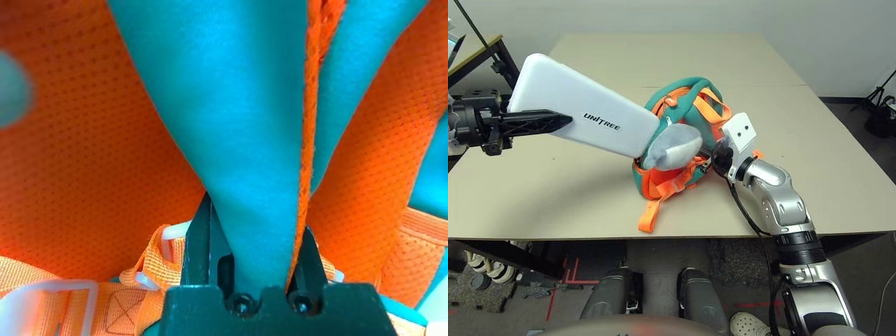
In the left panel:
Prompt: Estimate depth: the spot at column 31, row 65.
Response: roughly 0.091 meters

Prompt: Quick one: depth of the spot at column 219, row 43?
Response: roughly 0.069 meters

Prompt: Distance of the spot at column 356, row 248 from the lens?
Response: roughly 0.127 meters

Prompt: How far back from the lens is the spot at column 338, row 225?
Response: roughly 0.125 meters

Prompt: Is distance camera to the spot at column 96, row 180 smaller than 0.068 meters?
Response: no

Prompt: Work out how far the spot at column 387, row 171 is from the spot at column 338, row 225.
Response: roughly 0.031 meters

